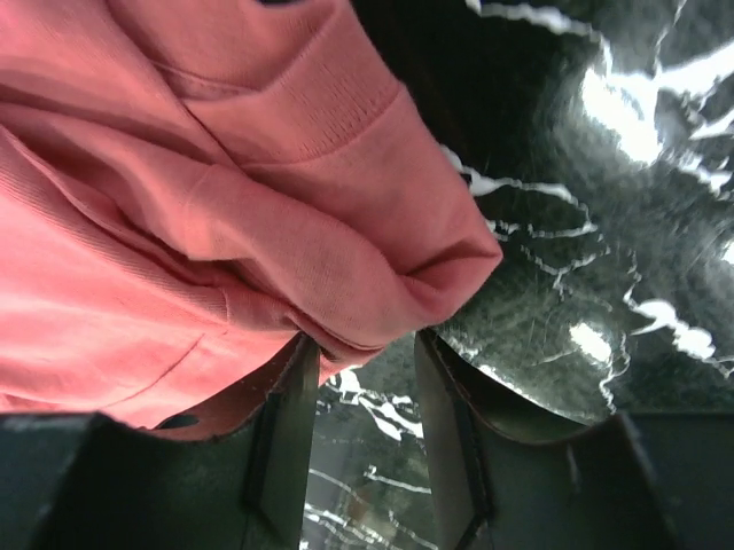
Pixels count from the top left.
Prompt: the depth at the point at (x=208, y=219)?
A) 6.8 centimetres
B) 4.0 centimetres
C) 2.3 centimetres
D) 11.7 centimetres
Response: D)

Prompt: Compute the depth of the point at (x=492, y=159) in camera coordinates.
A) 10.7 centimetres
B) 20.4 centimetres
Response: A)

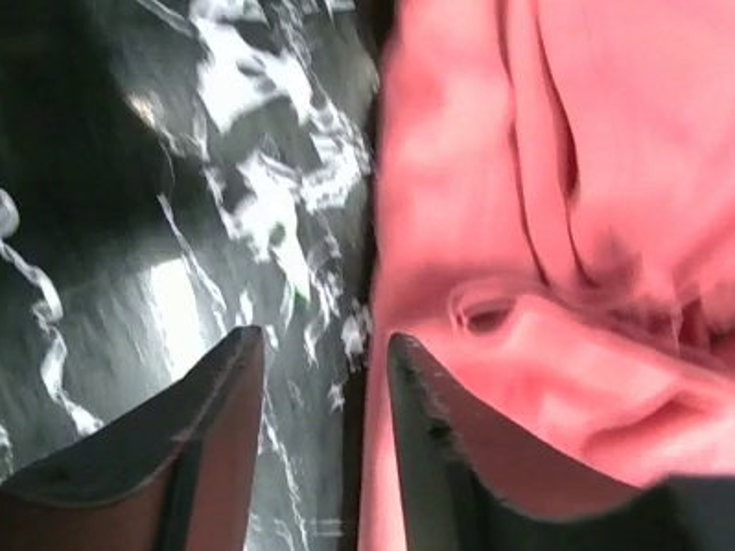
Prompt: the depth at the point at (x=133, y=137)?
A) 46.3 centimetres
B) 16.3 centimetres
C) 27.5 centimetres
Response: B)

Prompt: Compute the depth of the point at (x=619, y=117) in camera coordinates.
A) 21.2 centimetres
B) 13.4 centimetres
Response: A)

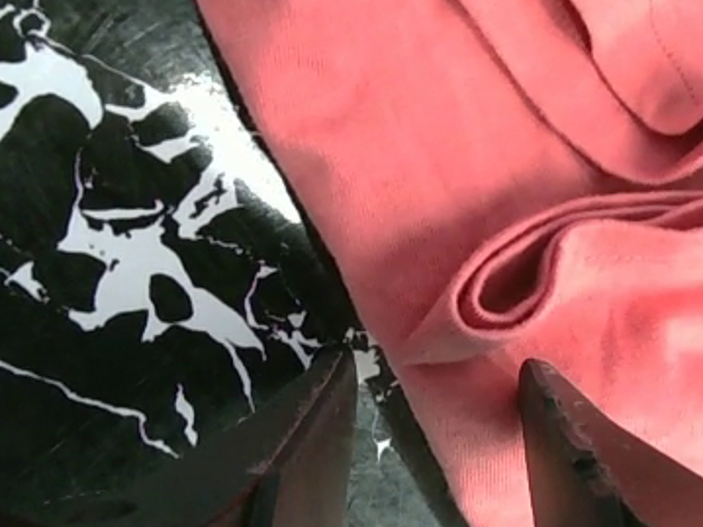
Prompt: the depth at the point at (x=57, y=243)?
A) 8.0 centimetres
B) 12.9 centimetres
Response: B)

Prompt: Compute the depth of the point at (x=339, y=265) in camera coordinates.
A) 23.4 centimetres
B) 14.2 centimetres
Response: B)

